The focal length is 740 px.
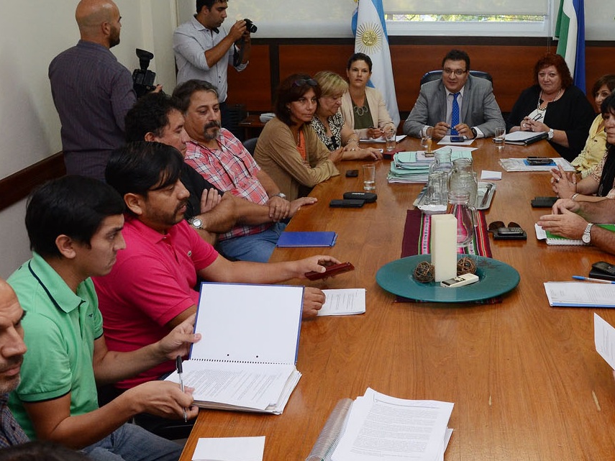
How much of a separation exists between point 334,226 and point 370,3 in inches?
136

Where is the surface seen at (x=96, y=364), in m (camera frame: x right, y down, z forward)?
(-0.54, 0.34, 1.89)

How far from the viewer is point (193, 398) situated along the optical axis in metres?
1.55

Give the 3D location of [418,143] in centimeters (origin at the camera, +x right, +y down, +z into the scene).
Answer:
(71, -55, 468)

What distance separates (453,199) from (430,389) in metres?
1.03

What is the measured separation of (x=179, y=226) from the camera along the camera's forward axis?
2.33 metres

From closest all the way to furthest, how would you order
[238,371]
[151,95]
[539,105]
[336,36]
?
[238,371] < [151,95] < [539,105] < [336,36]

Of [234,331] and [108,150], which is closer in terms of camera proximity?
[234,331]

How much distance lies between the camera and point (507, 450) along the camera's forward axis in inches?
53.9

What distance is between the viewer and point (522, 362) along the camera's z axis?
1.70 metres

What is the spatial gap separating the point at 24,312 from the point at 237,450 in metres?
0.51

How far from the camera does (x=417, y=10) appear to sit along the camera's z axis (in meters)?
6.13

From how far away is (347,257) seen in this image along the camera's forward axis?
2466 mm

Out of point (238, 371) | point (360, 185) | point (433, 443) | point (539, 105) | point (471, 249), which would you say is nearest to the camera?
point (433, 443)

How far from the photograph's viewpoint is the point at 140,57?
14.3 ft

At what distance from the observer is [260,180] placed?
3.69 m

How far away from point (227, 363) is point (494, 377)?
0.60m

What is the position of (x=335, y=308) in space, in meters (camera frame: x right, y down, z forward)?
(0.08, 0.21, 2.04)

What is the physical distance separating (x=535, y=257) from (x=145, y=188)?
1.27 meters

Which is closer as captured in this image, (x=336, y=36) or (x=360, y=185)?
(x=360, y=185)

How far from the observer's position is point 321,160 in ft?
13.5

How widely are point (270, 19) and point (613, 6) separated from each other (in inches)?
109

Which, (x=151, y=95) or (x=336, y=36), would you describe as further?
(x=336, y=36)
